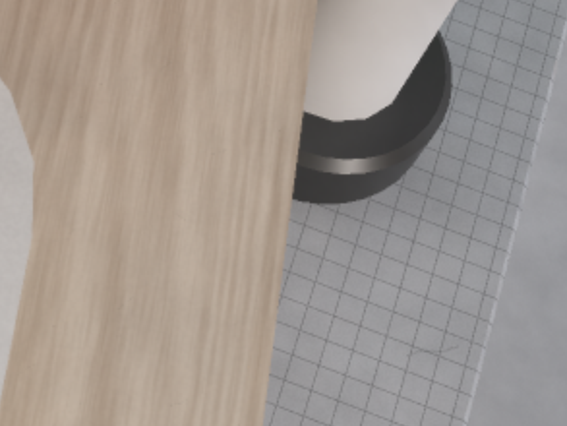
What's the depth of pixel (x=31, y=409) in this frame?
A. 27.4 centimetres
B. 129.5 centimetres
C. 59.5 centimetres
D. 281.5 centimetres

A.

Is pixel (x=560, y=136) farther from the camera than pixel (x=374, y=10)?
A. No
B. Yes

B.

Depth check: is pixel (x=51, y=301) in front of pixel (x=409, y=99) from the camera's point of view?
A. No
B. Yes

B.

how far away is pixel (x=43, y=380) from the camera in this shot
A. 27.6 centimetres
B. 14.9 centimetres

A.

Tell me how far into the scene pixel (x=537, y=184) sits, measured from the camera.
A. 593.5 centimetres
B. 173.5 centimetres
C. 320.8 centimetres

B.

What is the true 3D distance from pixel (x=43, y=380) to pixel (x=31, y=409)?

0.6 centimetres

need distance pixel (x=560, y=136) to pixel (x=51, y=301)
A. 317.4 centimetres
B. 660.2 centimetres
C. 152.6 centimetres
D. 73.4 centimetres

C.

